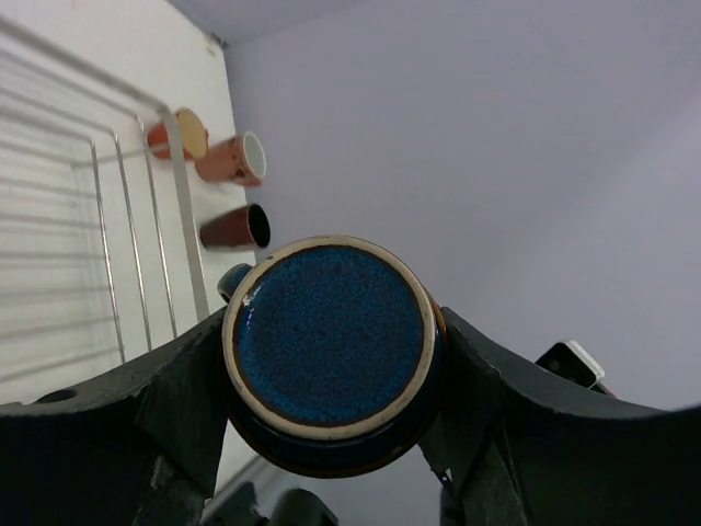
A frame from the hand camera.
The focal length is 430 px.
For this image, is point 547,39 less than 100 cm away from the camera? Yes.
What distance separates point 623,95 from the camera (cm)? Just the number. 67.4
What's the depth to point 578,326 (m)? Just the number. 0.686
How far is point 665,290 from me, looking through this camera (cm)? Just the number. 65.7
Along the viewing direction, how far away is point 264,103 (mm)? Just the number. 819
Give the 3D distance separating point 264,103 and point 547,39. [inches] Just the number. 20.2
